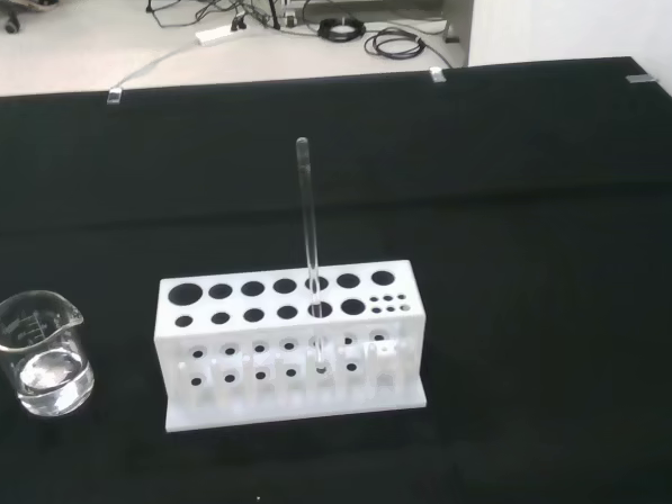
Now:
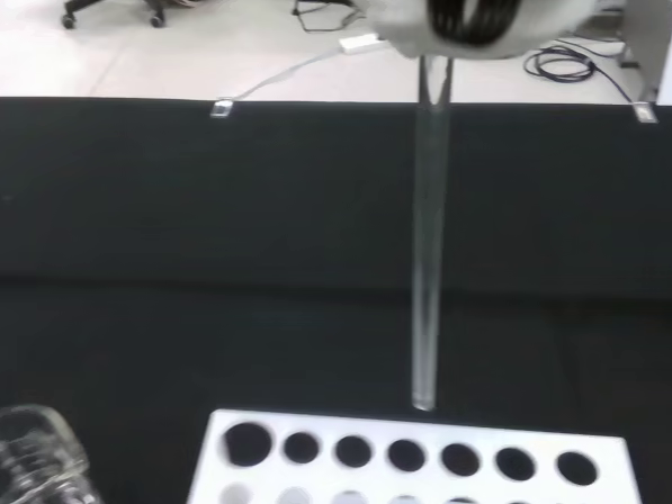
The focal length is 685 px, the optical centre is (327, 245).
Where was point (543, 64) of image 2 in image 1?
[380, 45]
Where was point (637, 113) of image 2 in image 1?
[432, 75]
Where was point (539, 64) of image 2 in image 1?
[377, 45]
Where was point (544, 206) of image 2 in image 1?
[369, 146]
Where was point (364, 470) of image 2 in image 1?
[260, 297]
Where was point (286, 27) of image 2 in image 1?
[142, 24]
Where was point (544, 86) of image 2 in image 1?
[381, 63]
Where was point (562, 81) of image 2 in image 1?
[397, 58]
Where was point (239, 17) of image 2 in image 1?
[93, 17]
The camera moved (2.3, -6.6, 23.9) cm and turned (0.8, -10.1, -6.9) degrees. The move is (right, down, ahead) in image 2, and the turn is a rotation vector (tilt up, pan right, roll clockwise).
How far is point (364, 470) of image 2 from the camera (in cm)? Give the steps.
In image 1: (260, 297)
Lens distortion: small
Without the rotation = (260, 297) rotated by (-0.8, 10.1, 6.9) degrees = (374, 305)
Disparity in y = 305 - 470 = -165 px
Pixels from centre = 305 - 245 = 60 px
Depth = (focal length * move down - pixels from centre * move ahead) / disparity = (685 * (-6.6) - 60 * 23.9) / (-165) = (-4521 - 1434) / (-165) = -5955 / (-165) = 36.1 cm
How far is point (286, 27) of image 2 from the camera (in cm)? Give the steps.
In image 1: (142, 24)
Lens distortion: small
Without the rotation = (142, 24) rotated by (-0.8, 10.1, 6.9) degrees = (293, 28)
Disparity in x = 293 - 286 = 7 px, too small to triangulate
Depth by eye ≈ 283.5 cm
